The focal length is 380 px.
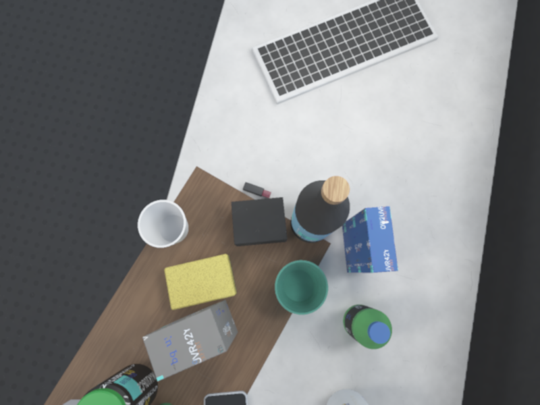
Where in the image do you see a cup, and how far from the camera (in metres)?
(301, 287), 0.702 metres

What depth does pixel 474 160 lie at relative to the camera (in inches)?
29.41

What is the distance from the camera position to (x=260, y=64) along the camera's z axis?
30.39 inches

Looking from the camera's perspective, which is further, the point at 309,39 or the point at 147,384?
the point at 309,39

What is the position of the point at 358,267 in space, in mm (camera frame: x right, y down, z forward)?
(141, 103, 610)

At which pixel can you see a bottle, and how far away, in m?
[320, 209], 0.492 m

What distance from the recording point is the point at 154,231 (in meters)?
0.702

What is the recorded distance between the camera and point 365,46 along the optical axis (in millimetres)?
773

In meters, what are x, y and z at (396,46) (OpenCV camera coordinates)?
(0.254, -0.313, 0.773)

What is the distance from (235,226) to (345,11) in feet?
1.640

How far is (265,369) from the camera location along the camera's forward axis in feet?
2.234

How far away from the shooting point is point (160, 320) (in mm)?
697

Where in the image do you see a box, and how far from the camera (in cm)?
(258, 221), 67.1 cm

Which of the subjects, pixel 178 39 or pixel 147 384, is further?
pixel 178 39

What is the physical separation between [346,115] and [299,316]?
1.308ft

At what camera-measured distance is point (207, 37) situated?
1.824 meters

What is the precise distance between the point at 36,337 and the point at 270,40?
60.41 inches

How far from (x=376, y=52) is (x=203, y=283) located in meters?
0.561

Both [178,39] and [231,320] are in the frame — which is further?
[178,39]

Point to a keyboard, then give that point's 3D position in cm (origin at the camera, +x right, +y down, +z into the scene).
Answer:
(341, 46), at (14.5, -31.4, 77.4)

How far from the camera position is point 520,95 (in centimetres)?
83.6
